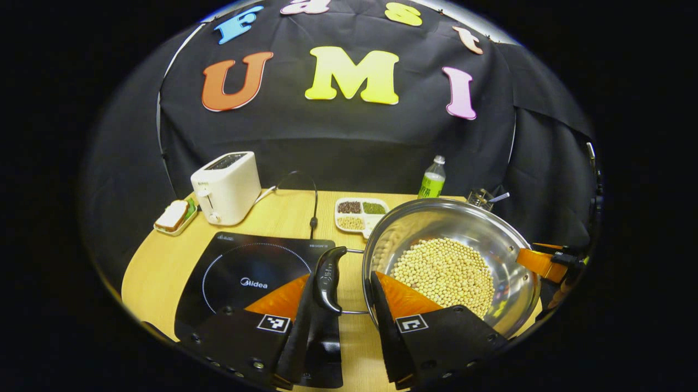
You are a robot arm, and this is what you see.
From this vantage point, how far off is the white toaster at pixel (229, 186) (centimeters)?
34.4
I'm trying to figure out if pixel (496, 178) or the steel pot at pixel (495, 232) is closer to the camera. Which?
steel pot at pixel (495, 232)
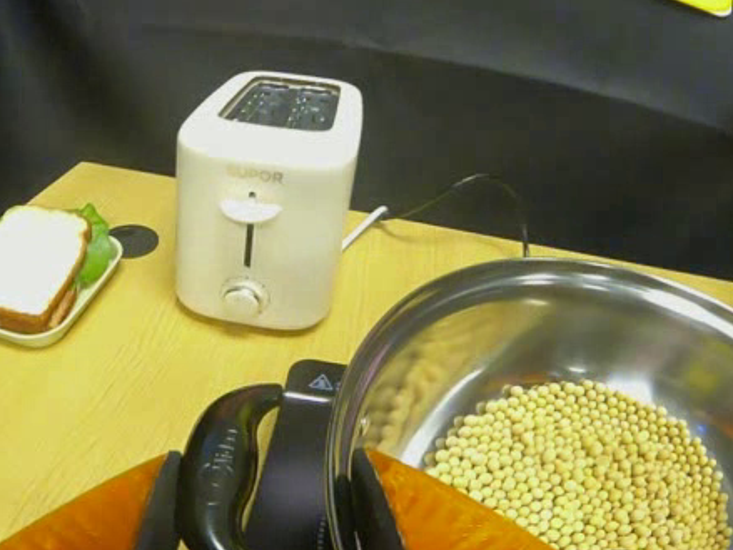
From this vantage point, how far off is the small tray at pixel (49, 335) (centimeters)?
31.3
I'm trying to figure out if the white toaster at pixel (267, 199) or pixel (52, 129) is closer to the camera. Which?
white toaster at pixel (267, 199)
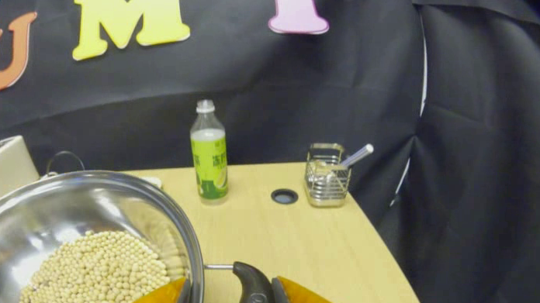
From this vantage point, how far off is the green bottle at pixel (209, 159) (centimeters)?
43.0
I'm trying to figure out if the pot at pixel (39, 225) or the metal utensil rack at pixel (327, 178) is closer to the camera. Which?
pot
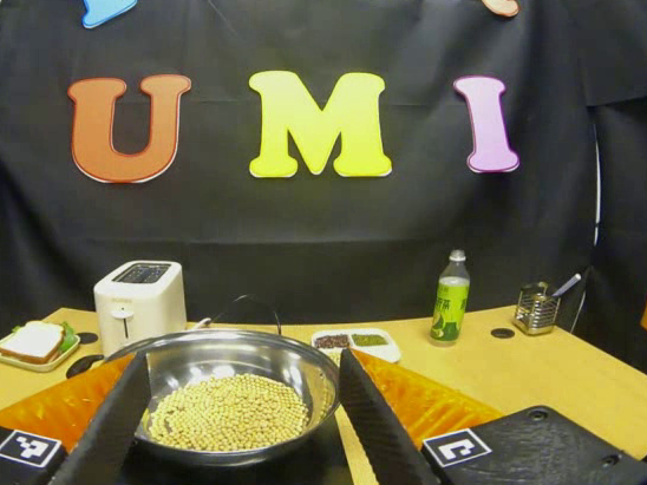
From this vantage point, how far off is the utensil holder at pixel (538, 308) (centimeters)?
67.4
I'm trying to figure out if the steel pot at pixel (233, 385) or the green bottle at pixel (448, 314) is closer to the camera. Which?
steel pot
